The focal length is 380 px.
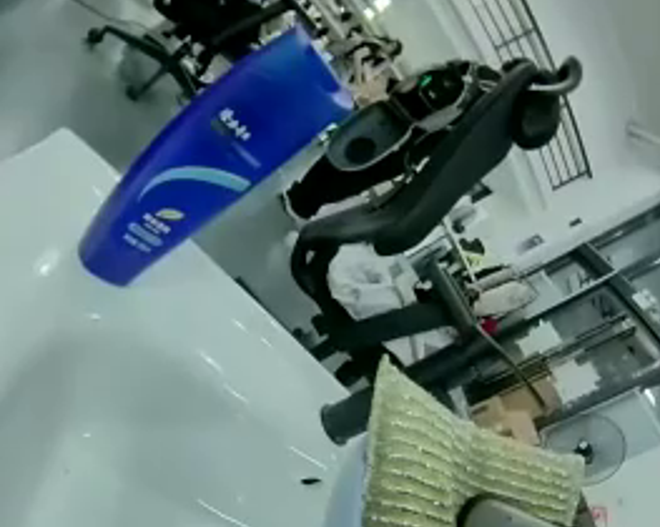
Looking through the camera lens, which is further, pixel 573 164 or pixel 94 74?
pixel 573 164

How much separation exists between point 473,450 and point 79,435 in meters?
0.260

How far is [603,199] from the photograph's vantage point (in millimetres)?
5069

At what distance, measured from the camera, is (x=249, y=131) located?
0.627 ft

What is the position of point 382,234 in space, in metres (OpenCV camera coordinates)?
(0.110, -0.062, 0.819)

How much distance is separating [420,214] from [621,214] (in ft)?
18.273

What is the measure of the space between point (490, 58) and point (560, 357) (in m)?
3.809

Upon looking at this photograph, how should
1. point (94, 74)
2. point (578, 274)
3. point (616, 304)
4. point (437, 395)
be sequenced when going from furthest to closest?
point (578, 274), point (616, 304), point (94, 74), point (437, 395)

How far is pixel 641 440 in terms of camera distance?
2862 mm

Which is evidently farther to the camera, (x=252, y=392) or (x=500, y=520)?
(x=252, y=392)

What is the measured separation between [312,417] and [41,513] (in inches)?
9.66

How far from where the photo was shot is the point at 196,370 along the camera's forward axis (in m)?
0.260

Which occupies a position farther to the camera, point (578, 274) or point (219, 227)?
point (578, 274)

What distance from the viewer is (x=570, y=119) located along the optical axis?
5.014 m

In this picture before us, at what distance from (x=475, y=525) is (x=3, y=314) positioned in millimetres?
243

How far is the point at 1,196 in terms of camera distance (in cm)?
19.0

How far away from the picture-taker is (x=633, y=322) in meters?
3.863

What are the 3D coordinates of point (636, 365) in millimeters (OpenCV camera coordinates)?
(3421, 886, 3485)

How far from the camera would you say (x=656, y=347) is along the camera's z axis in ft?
11.461

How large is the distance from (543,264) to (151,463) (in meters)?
5.858

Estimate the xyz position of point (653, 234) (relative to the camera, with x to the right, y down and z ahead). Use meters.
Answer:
(4.471, -0.714, 4.589)

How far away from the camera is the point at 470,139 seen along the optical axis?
0.786 m

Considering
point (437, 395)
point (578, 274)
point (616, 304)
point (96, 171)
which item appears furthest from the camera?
point (578, 274)
